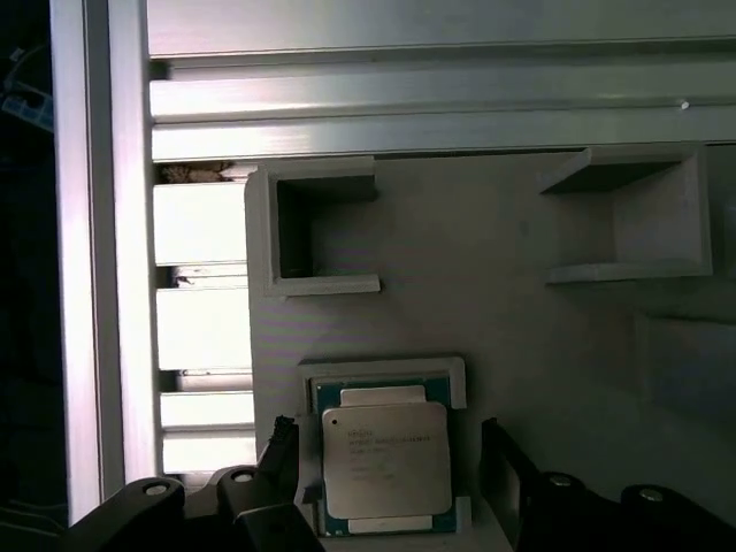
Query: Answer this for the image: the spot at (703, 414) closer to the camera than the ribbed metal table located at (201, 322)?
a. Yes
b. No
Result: a
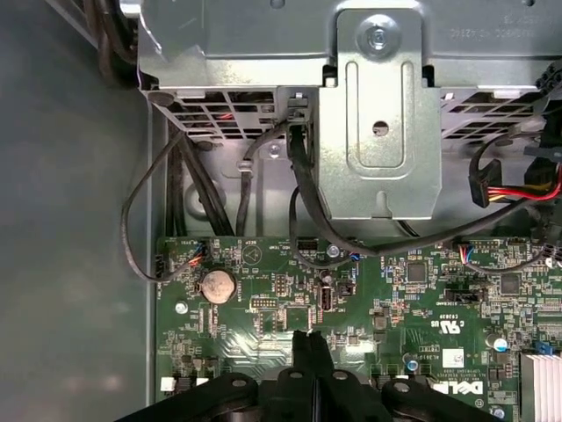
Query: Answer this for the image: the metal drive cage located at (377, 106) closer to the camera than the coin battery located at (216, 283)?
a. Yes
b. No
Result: a
